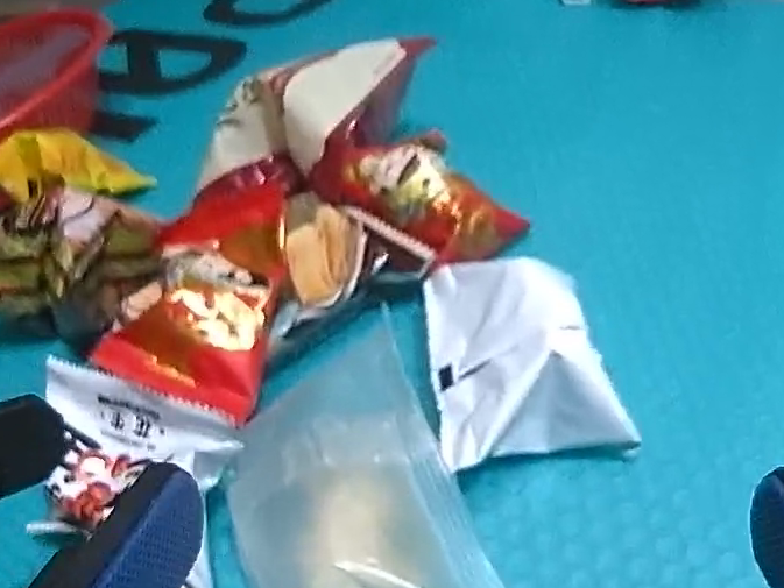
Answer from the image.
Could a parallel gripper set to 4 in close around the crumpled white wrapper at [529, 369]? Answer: yes
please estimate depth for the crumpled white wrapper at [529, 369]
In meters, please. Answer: 0.183
